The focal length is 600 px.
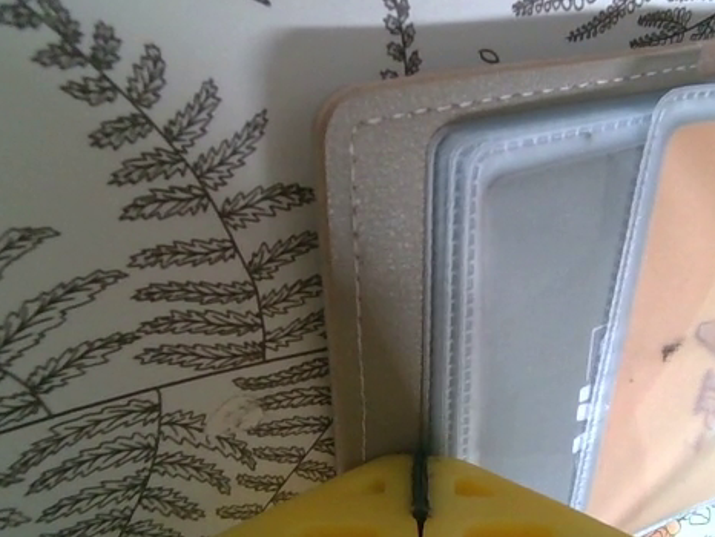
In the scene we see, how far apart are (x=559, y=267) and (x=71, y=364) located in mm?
60

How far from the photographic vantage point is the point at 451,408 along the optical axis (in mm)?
84

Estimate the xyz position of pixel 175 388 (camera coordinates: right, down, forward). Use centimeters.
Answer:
(-2.2, 1.5, 7.5)

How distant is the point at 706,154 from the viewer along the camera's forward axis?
8.0 centimetres

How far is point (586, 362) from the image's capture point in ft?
0.29

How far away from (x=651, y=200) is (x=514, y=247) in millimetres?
22

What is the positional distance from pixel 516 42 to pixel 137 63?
0.05 m

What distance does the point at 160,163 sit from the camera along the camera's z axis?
0.211ft

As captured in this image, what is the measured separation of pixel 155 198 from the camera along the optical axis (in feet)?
0.21

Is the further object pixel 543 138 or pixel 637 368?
pixel 637 368

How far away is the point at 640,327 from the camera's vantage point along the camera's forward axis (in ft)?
0.29

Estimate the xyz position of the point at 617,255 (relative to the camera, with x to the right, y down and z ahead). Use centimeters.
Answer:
(3.7, -0.2, 8.1)

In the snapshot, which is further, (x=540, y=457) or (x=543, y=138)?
(x=540, y=457)

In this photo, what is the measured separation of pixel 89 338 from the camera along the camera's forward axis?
6.8cm

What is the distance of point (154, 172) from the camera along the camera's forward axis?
64 millimetres

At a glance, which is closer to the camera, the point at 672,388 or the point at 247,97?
the point at 247,97

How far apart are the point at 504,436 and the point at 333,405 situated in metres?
0.03

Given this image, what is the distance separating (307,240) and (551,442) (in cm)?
5.3

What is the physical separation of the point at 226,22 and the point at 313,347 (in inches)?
1.63

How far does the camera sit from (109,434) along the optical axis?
0.07 m

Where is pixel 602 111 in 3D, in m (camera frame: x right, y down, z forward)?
(0.030, -0.019, 0.071)
